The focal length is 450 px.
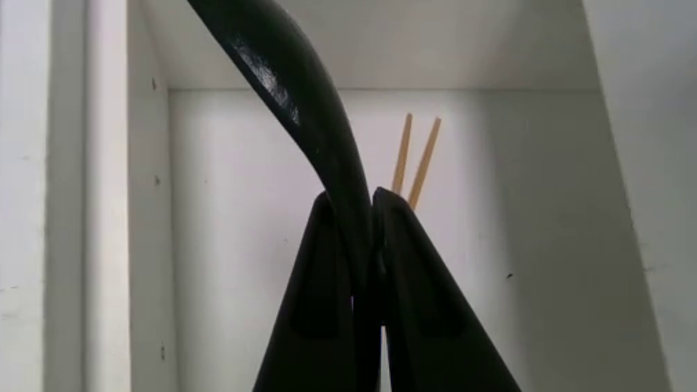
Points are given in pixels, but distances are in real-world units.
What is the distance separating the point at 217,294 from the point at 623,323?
0.994 ft

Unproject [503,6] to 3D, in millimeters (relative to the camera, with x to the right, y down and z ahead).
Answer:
(91, -113, 275)

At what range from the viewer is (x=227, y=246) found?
0.312 meters

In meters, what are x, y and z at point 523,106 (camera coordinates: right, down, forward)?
(0.141, -0.071, 0.371)

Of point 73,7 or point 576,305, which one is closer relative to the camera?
point 73,7

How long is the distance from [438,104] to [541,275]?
0.154 meters

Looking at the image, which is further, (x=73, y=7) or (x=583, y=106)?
(x=583, y=106)

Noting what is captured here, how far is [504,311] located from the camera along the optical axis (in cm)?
33.8

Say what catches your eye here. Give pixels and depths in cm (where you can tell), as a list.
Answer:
- chopsticks (424, 162): 35.4 cm
- black spoon (278, 76)
- open white drawer (250, 271): 31.1 cm

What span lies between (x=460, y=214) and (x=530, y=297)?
81 millimetres

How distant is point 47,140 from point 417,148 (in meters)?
0.263

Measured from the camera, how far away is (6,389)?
0.124 m

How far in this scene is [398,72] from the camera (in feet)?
1.110

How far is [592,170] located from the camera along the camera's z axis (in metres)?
0.366

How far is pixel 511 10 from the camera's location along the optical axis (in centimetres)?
28.0

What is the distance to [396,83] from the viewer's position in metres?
0.353

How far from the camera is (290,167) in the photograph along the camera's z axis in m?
0.330
